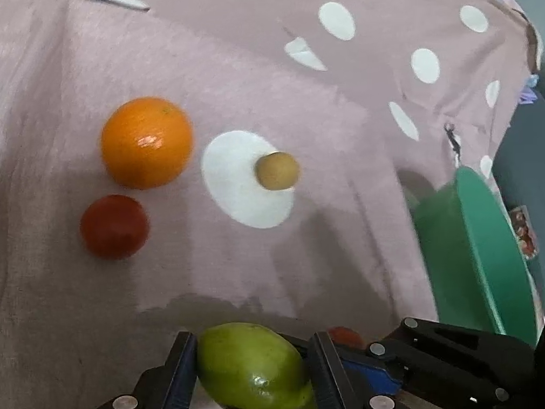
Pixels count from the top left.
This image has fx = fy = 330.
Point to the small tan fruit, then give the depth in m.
<277, 169>, 0.203 m
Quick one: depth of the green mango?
The camera is separated from the green mango by 0.104 m.
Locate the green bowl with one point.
<489, 253>
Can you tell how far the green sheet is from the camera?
This photo doesn't show any green sheet.
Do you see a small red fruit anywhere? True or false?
true
